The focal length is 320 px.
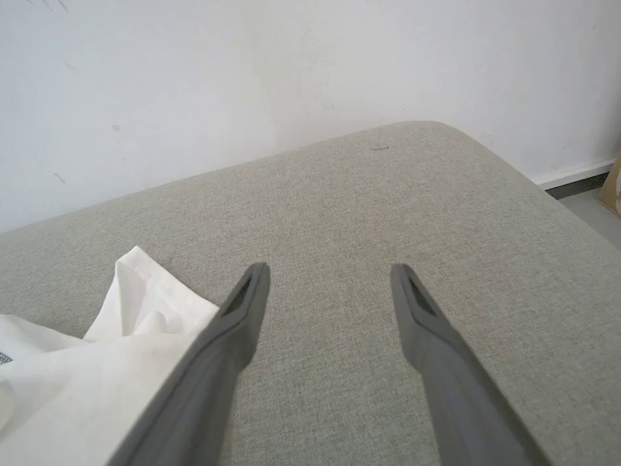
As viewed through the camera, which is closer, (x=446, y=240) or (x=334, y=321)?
(x=334, y=321)

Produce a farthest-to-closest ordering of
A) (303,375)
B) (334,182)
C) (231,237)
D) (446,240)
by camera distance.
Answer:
(334,182) → (231,237) → (446,240) → (303,375)

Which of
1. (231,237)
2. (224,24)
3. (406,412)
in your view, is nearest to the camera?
(406,412)

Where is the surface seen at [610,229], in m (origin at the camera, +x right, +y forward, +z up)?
(0.635, 0.622, 0.007)

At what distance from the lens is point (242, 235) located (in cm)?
27.8

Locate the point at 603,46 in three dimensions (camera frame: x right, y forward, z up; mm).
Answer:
(496, 489, 318)

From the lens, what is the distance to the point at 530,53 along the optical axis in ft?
1.581

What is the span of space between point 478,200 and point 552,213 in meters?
0.060

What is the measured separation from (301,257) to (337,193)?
3.44 inches

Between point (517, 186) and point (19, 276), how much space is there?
1.539ft

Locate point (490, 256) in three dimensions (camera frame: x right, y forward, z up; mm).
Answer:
(129, 221, -17)

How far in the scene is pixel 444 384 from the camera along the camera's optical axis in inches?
2.72

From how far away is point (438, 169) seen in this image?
0.312 meters

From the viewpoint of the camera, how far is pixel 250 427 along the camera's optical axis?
0.542 feet

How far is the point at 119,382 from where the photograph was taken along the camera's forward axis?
0.178 metres

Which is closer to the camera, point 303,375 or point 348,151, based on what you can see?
point 303,375

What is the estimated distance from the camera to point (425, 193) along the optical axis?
28.3 cm

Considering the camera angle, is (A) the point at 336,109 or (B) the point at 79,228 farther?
(A) the point at 336,109

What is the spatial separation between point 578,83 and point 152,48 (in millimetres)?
695

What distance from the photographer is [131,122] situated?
1.542 feet

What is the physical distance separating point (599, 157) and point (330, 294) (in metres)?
0.800

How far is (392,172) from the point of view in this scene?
316 millimetres

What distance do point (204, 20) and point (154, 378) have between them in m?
0.412
